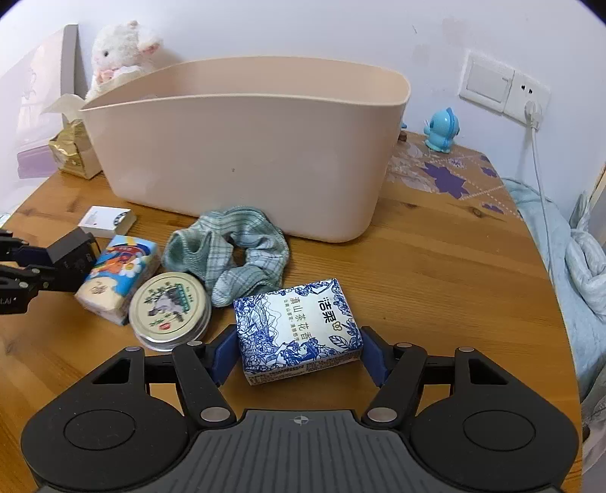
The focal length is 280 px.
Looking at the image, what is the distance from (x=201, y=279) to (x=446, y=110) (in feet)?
1.308

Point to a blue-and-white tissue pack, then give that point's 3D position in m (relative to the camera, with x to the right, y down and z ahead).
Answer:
(297, 328), at (-0.001, 0.029, 0.133)

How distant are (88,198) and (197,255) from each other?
9.61 inches

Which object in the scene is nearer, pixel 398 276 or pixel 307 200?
pixel 307 200

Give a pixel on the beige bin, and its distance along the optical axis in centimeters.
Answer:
(246, 151), 16.4 centimeters

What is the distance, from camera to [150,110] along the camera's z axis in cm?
14.9

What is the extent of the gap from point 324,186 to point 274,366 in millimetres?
112

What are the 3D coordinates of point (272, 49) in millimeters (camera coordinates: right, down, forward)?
(-45, -357, 361)

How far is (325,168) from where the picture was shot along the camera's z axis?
163 millimetres

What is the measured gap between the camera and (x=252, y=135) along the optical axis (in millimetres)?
154

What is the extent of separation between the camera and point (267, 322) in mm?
134

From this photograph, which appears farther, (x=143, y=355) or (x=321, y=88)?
(x=321, y=88)

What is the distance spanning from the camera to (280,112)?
0.138 meters

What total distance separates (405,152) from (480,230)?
16.8 cm

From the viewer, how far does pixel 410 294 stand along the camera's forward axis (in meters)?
0.198

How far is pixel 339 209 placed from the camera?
0.617 feet

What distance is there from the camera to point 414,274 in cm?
21.1

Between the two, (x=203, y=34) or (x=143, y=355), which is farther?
(x=203, y=34)

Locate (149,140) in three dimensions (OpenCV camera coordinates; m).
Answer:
(-0.110, -0.094, 0.172)
